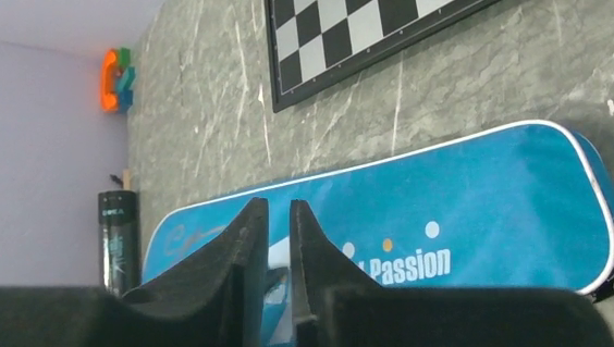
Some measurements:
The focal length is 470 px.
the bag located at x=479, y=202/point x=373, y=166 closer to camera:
The bag located at x=479, y=202
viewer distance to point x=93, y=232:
917 mm
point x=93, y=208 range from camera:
927 mm
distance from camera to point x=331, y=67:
417 mm
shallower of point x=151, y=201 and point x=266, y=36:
Point x=266, y=36
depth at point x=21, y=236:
841 mm
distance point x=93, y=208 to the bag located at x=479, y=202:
832 mm
